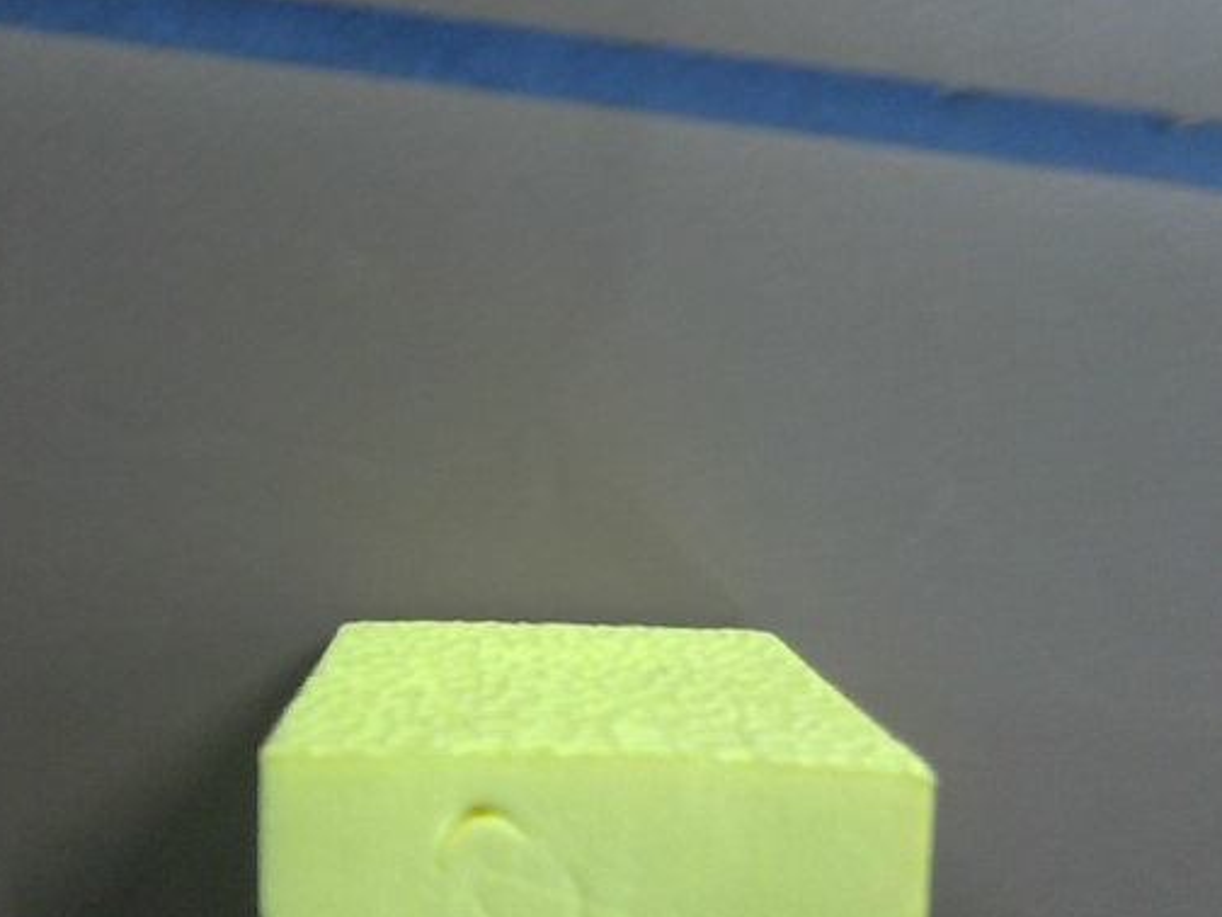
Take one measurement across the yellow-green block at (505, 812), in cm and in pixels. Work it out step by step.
True size ≈ 6.0 cm
Edges: (263, 812), (932, 812)
Apparent size = 932 − 263 = 669 px
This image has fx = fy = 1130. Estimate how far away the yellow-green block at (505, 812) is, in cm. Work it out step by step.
Distance from the camera = focal length × true size / apparent size = 1130 × 6.0 / 669 = 10.1 cm
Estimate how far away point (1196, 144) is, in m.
0.157
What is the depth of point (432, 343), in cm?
16.1
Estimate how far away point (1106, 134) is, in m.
0.157
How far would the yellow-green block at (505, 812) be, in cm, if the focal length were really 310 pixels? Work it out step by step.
Distance from the camera = focal length × true size / apparent size = 310 × 6.0 / 669 = 2.8 cm
